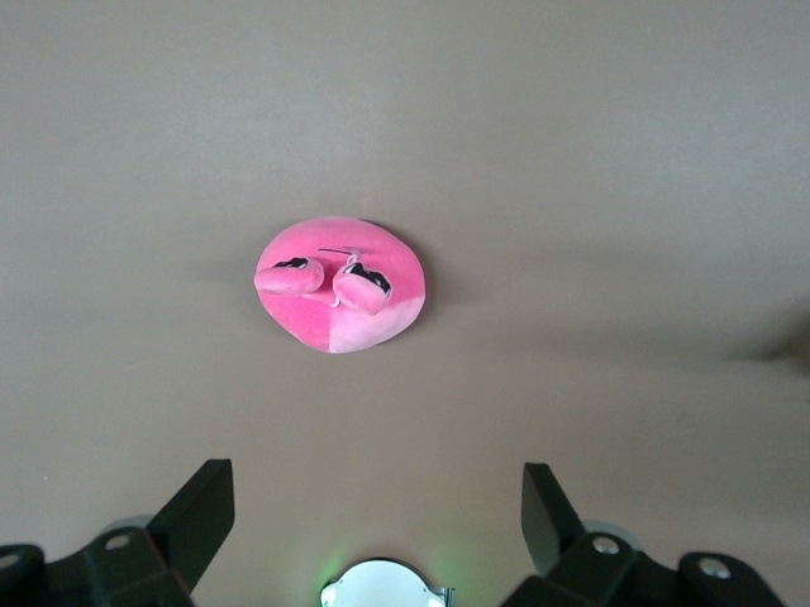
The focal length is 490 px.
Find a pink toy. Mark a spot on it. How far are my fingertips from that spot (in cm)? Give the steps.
Where the fingertips would meet: at (377, 494), depth ≈ 16.4 cm
Pink toy: at (338, 281), depth ≈ 43.2 cm
Forward = object depth - fingertip depth = 43.2 - 16.4 = 26.8 cm
Right of the fingertips ≈ -5.1 cm
Down from the fingertips ≈ -8.6 cm
Total distance = √(forward² + right² + down²) = √(26.8² + (-5.1)² + (-8.6)²) = 28.6 cm
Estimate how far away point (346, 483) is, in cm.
68.0
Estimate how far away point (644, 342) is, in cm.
59.1
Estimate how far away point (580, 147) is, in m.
0.546
